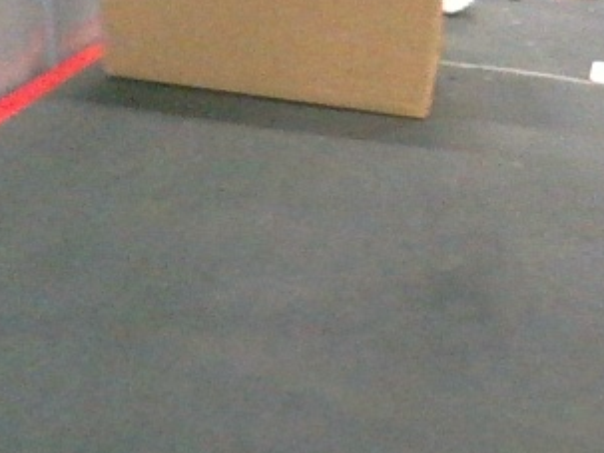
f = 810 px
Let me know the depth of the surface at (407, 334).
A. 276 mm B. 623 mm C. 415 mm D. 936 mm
B.
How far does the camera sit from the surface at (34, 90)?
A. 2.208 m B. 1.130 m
B.
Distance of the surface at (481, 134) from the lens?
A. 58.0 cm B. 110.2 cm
B.
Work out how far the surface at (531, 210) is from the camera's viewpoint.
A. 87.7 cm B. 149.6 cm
A.
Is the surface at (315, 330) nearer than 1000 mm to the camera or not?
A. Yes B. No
A.
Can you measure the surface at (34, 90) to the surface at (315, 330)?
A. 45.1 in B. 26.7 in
B.
